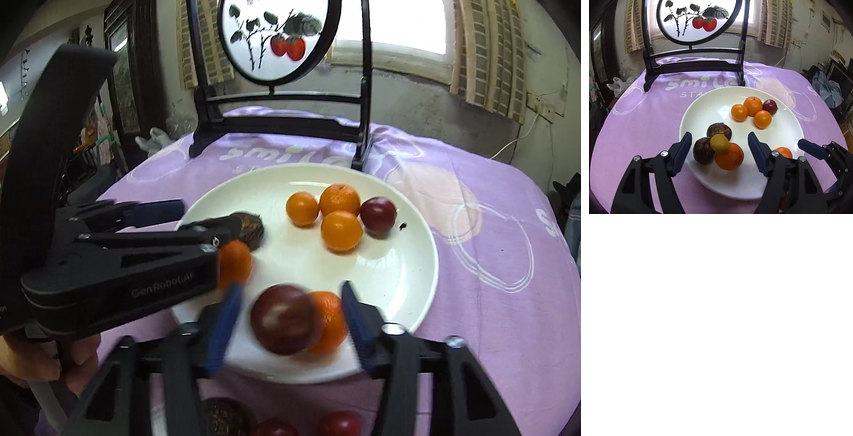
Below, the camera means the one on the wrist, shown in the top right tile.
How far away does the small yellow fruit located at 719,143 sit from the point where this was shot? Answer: ~12.8 centimetres.
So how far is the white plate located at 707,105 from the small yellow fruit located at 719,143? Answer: ~12.1 centimetres.
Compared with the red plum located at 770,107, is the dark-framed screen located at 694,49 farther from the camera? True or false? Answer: True.
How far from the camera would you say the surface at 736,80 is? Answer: ~33.8 centimetres.
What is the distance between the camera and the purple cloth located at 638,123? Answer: ~19.3 centimetres.
